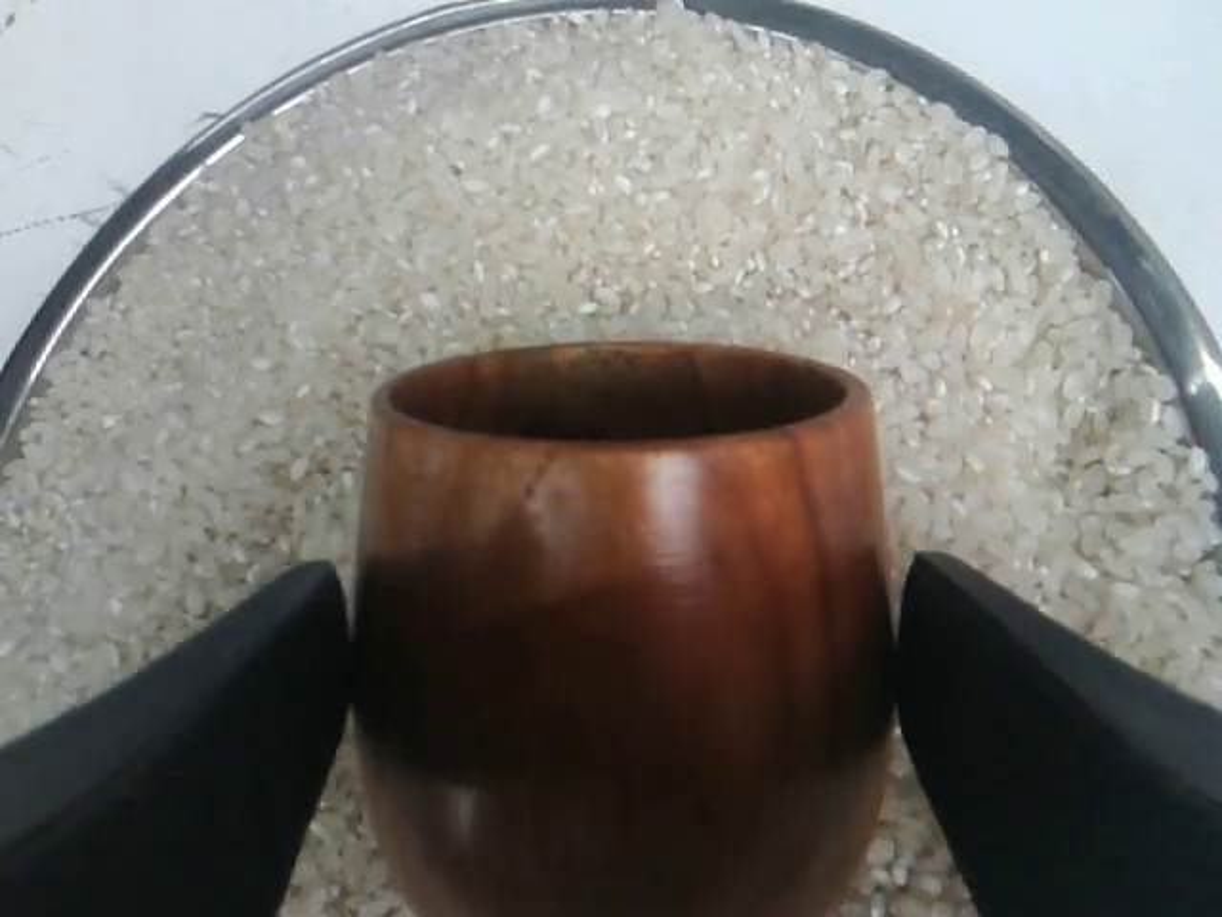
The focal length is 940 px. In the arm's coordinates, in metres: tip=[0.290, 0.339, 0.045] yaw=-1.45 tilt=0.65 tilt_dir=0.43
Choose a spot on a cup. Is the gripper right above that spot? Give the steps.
Cup: at (621, 575)
Where the gripper would land: (622, 685)
Error right in the picture ~ 0.006 m
Error up in the picture ~ 0.010 m
Picture right, in the arm's axes = (cos(yaw), sin(yaw)) = (cos(-1.45), sin(-1.45)) = (0.121, -0.993)
Picture up, in the arm's axes = (-sin(yaw), cos(yaw)) = (0.993, 0.121)
Move = error right * picture right + error up * picture up = 0.006 * (0.121, -0.993) + 0.010 * (0.993, 0.121) = (0.011, -0.005) m
Goal = tip + move = (0.290, 0.339) + (0.011, -0.005) = (0.301, 0.334) m
Length of the move = sqrt(0.011**2 + (-0.005)**2) = 0.012 m
Lined up (within 0.02 m)? 0.012 < 0.02, so yes
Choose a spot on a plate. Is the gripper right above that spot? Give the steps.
Plate: at (115, 230)
Where the gripper would land: (622, 685)
Error right in the picture ~ -0.118 m
Error up in the picture ~ 0.092 m
Picture right, in the arm's axes = (cos(yaw), sin(yaw)) = (cos(-1.45), sin(-1.45)) = (0.121, -0.993)
Picture up, in the arm's axes = (-sin(yaw), cos(yaw)) = (0.993, 0.121)
Move = error right * picture right + error up * picture up = -0.118 * (0.121, -0.993) + 0.092 * (0.993, 0.121) = (0.077, 0.128) m
Goal = tip + move = (0.290, 0.339) + (0.077, 0.128) = (0.367, 0.467) m
Length of the move = sqrt(0.077**2 + 0.128**2) = 0.149 m
Lined up (within 0.02 m)? 0.149 >= 0.02, so no
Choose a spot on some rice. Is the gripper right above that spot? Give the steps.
Rice: at (631, 191)
Where the gripper would land: (622, 685)
Error right in the picture ~ -0.006 m
Error up in the picture ~ 0.086 m
Picture right, in the arm's axes = (cos(yaw), sin(yaw)) = (cos(-1.45), sin(-1.45)) = (0.121, -0.993)
Picture up, in the arm's axes = (-sin(yaw), cos(yaw)) = (0.993, 0.121)
Move = error right * picture right + error up * picture up = -0.006 * (0.121, -0.993) + 0.086 * (0.993, 0.121) = (0.085, 0.016) m
Goal = tip + move = (0.290, 0.339) + (0.085, 0.016) = (0.375, 0.355) m
Length of the move = sqrt(0.085**2 + 0.016**2) = 0.086 m
Lined up (within 0.02 m)? 0.086 >= 0.02, so no
